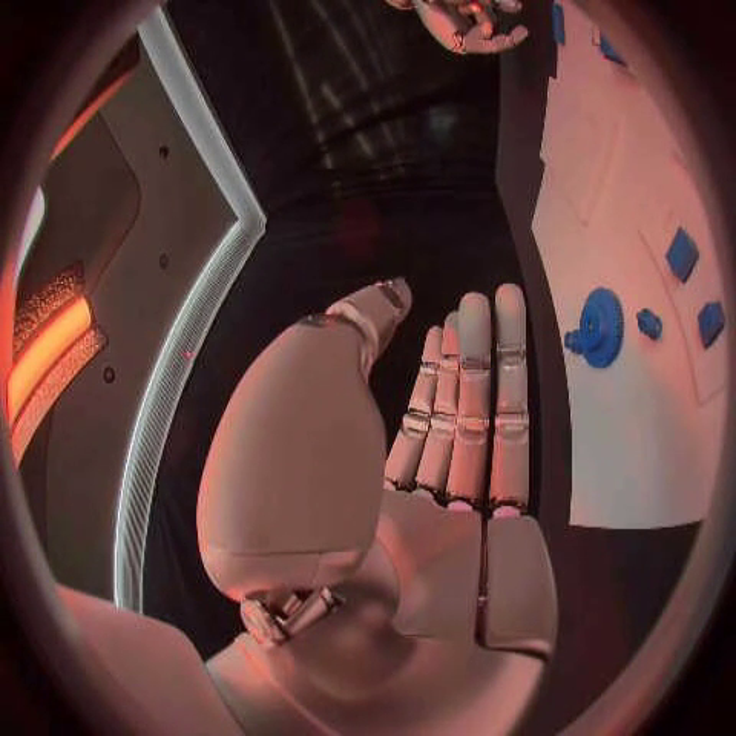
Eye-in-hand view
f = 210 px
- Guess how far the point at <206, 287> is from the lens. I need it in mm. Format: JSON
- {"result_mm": 1075}
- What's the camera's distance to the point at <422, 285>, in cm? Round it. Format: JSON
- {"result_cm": 71}
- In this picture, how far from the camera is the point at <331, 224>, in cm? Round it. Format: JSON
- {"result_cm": 101}
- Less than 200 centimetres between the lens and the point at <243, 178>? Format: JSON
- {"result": true}
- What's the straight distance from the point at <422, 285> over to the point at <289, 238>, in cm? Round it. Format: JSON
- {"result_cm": 88}
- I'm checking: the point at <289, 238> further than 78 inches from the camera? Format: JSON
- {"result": false}
